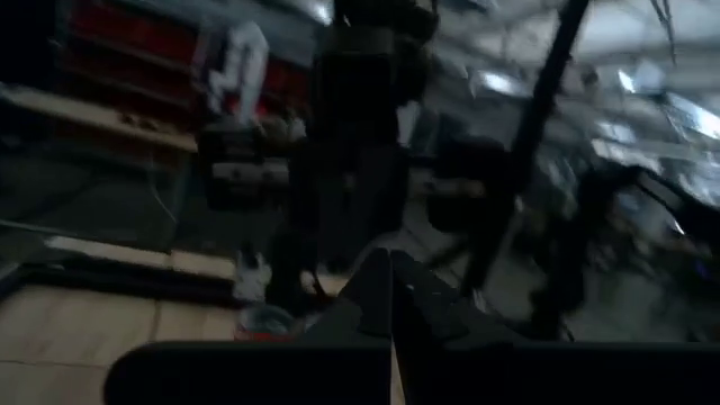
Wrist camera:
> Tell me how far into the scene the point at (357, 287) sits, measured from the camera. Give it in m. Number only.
0.079
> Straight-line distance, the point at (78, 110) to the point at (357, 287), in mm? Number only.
3386
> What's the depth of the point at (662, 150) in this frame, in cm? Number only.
338.5
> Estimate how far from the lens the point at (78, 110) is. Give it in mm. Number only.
2646
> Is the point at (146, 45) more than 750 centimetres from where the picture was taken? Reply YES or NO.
NO
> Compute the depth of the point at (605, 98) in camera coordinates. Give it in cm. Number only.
345.9
